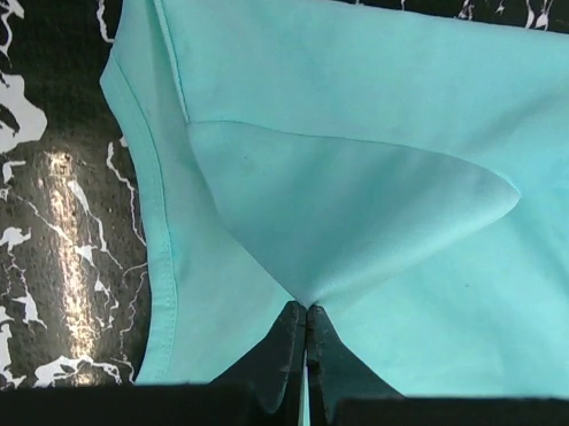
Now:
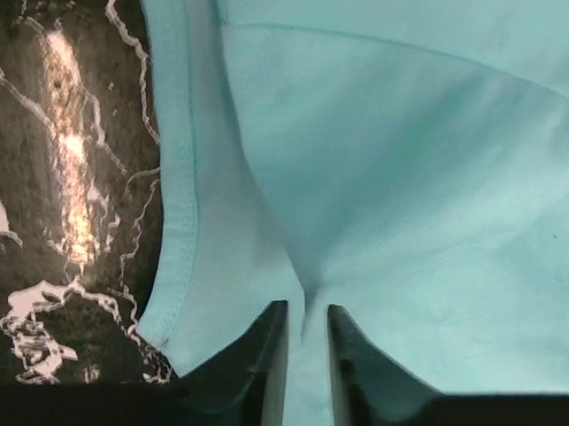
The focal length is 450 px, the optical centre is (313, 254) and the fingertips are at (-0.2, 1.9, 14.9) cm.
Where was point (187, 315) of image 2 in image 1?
[173, 371]
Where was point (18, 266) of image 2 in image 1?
[44, 346]
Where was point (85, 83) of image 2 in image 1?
[92, 210]
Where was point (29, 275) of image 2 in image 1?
[51, 351]
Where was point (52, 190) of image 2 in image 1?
[70, 285]
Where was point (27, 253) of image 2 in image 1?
[50, 334]
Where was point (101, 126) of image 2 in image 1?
[103, 238]
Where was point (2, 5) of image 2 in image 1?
[39, 168]
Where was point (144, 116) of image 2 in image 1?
[133, 228]
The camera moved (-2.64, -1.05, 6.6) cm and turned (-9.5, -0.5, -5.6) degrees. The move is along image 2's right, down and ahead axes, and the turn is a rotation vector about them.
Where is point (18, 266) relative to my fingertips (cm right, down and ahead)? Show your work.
Same point in image 1: (44, 346)
Lens distortion: small
With the camera's turn undone = (44, 346) rotated by (9.5, 0.5, 5.6) degrees = (49, 244)
Parallax in x = 49 − 18 = 31 px
Pixels from centre = 49 − 313 = -264 px
Depth = (focal length × move right − pixels from centre × move ahead) / parallax = (450 × (-2.64) − (-264) × 6.6) / 31 = (-1188 − (-1742.4)) / 31 = 554.4 / 31 = 17.9 cm
Right of the camera = (x − centre x) × depth / focal length = (18 − 313) × 17.9 / 450 = -11.7 cm
Down from the camera = (y − centre y) × depth / focal length = (266 − 254) × 17.9 / 450 = 0.5 cm
From the fingertips = (right, down, depth) − fingertips = (-11.7, 0.5, 17.9) − (-0.2, 1.9, 14.9) = (-11.5, -1.4, 3.0) cm
Would closing now pinch that exact spot? no
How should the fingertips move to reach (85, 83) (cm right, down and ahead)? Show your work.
Same point in image 1: (92, 210)
Lens distortion: small
With the camera's turn undone = (92, 210) rotated by (9.5, 0.5, 5.6) degrees = (98, 111)
Parallax in y = 111 − 83 = 28 px
Pixels from centre = 111 − 254 = -143 px
Depth = (focal length × move down − pixels from centre × move ahead) / parallax = (450 × (-1.05) − (-143) × 6.6) / 28 = (-472.5 − (-943.8)) / 28 = 471.3 / 28 = 16.8 cm
Right of the camera ≈ -8.6 cm
Down from the camera ≈ -6.5 cm
From the fingertips = (right, down, depth) − fingertips = (-8.6, -6.5, 16.8) − (-0.2, 1.9, 14.9) = (-8.4, -8.4, 1.9) cm
Would closing now pinch that exact spot? no
